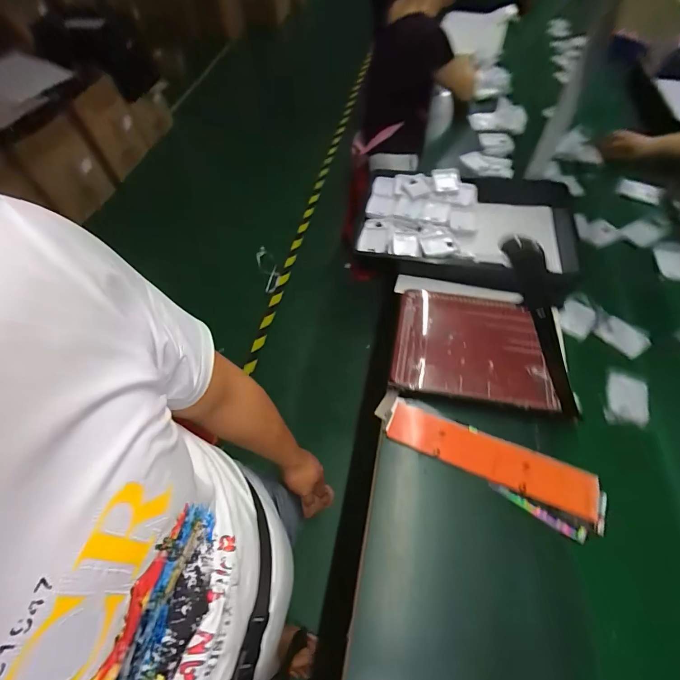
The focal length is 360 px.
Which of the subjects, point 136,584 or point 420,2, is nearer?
point 136,584

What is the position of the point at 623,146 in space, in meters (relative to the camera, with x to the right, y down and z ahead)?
(0.811, -0.553, 1.018)

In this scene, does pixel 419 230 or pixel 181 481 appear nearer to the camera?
pixel 181 481

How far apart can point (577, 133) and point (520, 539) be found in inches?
49.35

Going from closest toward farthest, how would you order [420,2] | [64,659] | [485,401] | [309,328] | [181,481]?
[64,659], [181,481], [485,401], [420,2], [309,328]

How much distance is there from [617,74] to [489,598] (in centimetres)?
151.2

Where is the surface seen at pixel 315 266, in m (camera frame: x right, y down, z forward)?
(-0.140, -0.421, 2.029)

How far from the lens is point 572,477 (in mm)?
626

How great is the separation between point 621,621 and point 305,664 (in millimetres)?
883

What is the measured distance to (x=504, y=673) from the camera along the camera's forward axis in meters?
0.729

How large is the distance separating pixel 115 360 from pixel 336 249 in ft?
6.265

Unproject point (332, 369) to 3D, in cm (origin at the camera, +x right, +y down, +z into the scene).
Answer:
(-3.8, 14.8, 180.7)

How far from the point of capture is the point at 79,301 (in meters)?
0.197

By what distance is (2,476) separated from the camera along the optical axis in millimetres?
157

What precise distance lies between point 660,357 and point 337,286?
1431mm

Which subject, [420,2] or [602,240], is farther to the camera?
[420,2]

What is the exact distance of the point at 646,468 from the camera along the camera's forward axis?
76.7 centimetres

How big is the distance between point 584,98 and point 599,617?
4.780ft

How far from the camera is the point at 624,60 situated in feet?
3.406

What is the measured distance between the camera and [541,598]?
2.583 ft

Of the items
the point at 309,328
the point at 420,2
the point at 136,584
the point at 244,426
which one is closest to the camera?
the point at 136,584

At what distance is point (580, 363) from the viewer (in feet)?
2.619

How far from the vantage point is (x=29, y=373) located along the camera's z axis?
170mm
